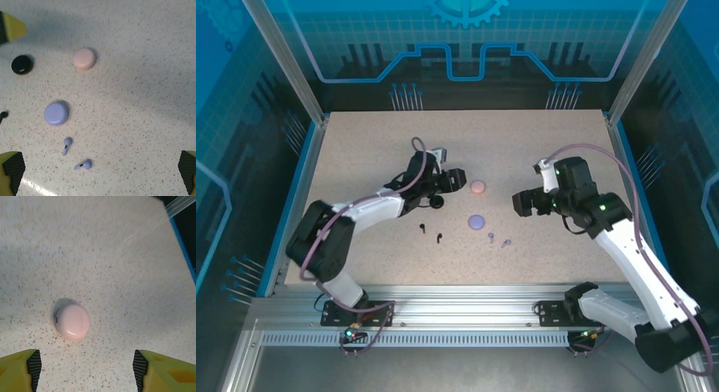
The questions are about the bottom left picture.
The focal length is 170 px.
Would the closed pink case seen at (72, 321) go between two walls 3 inches apart?
Yes
